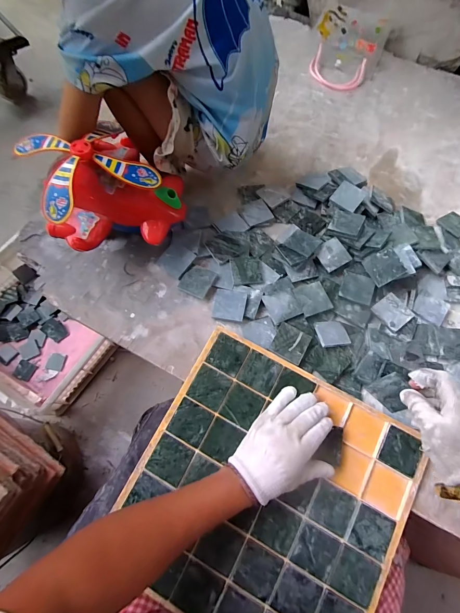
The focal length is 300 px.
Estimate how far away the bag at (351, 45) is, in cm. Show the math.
Edges: (359, 10), (331, 89)
Physical span ≈ 19.9 cm
Apparent span = sqrt((359 - 331)^2 + (89 - 10)^2) = 84 px
Depth = focal length * physical span / apparent span = 300 * 19.9 / 84 = 71.1 cm
